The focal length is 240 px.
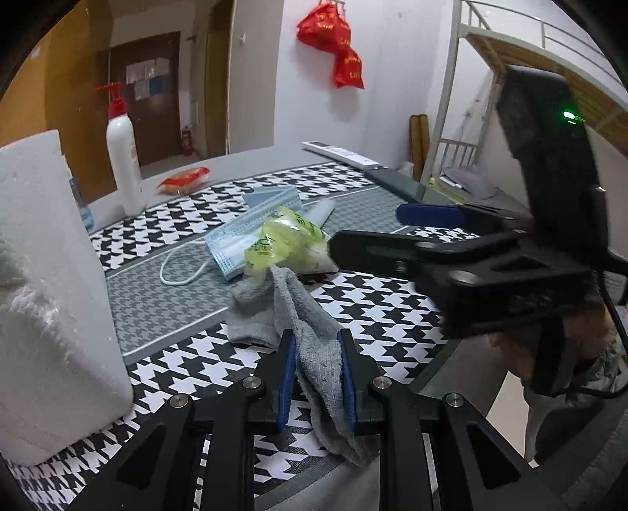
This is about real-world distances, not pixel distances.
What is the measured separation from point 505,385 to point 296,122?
4.866 feet

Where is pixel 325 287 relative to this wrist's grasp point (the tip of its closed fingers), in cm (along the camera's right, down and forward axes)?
(0.8, -2.3, 7.0)

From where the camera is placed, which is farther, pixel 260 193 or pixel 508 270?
pixel 260 193

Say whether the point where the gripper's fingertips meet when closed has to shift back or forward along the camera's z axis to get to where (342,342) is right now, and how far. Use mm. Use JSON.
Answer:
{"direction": "back", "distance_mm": 25}

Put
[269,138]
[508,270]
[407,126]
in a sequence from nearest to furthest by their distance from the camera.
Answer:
1. [508,270]
2. [269,138]
3. [407,126]

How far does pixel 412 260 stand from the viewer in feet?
0.274

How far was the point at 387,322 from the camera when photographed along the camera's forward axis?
0.588 ft

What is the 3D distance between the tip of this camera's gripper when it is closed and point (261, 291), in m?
0.039

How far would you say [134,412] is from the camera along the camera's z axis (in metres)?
0.104

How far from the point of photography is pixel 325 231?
262mm

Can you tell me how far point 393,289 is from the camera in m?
0.206

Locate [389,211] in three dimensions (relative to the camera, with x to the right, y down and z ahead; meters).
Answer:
(0.102, -0.086, 0.316)

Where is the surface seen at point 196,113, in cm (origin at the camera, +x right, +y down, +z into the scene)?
(-152.8, -203.9, 230.7)

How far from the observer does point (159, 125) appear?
2.426 meters

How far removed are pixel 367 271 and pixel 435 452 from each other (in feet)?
0.254

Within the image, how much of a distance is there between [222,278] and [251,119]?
5.160ft

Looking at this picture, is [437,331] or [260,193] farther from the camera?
[260,193]

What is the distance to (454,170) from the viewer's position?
4.282ft

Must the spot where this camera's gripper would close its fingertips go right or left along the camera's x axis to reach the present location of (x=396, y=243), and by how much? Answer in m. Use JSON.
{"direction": "right", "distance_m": 0.032}

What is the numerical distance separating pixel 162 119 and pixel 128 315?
3767 millimetres

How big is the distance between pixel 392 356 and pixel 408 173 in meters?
2.158

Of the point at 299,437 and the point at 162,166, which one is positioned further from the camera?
the point at 162,166

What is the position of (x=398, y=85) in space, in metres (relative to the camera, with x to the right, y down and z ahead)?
(0.664, -1.507, 1.417)

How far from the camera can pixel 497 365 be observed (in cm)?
15.0

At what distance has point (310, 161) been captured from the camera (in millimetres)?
445

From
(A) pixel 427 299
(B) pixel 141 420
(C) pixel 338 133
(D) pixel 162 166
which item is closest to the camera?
(B) pixel 141 420

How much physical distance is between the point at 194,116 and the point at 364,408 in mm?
3549
